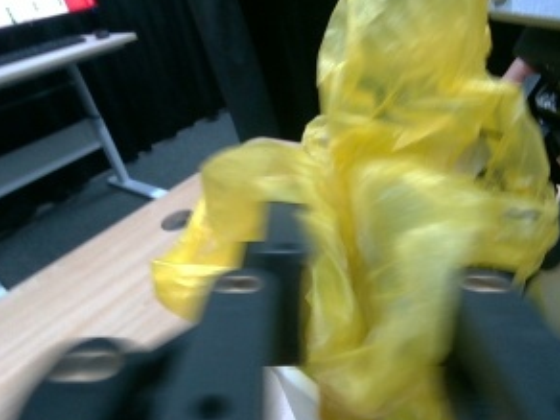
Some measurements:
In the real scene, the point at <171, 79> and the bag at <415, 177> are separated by two hundred seventy-two centimetres, point to point.
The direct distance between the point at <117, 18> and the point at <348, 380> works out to two hundred fifty-seven centimetres.
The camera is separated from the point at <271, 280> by eight centimetres.
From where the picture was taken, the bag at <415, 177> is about ten centimetres away.
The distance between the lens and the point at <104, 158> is two hundred thirty-six centimetres.
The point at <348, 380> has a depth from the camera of eight centimetres.
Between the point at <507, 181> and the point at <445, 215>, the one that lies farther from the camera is the point at <507, 181>.
